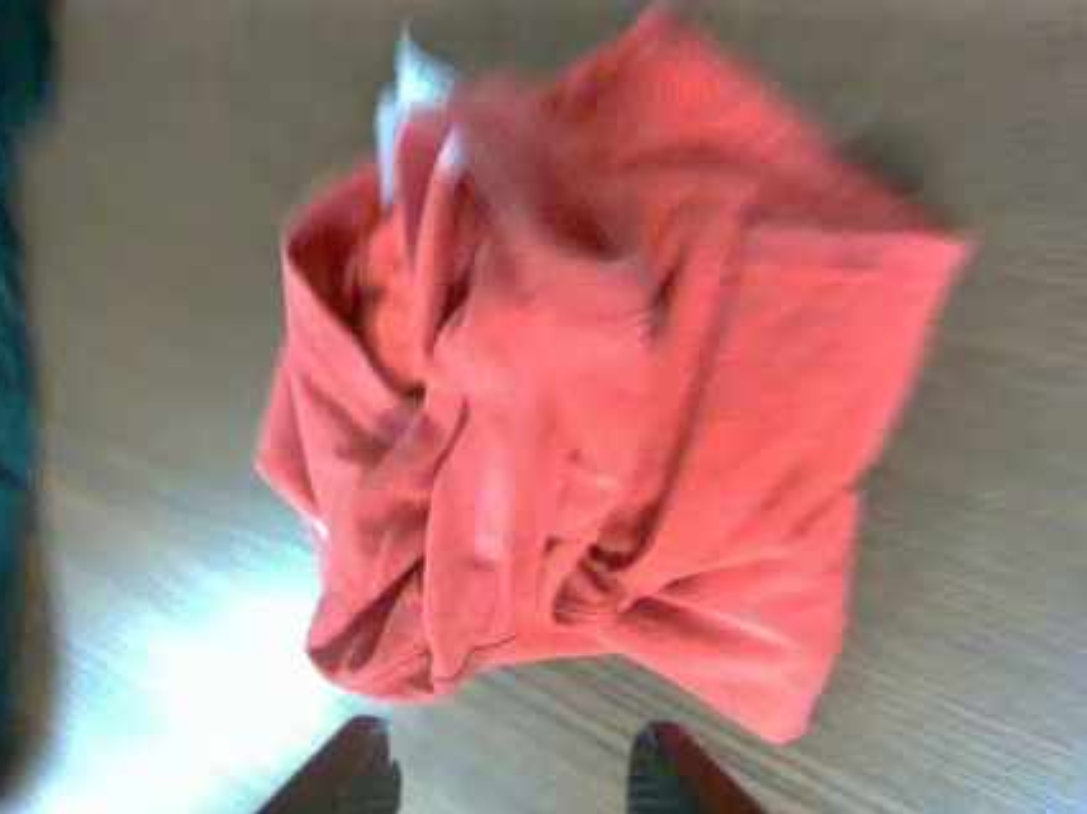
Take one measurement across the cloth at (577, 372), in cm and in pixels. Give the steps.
Physical size ≈ 20.0 cm
Opposite edges: (285, 278), (868, 467)
Apparent size = √((868 − 285)² + (467 − 278)²) = 613 px
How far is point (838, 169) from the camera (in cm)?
25.9
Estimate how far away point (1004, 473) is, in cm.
25.0
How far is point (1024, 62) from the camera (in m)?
0.240
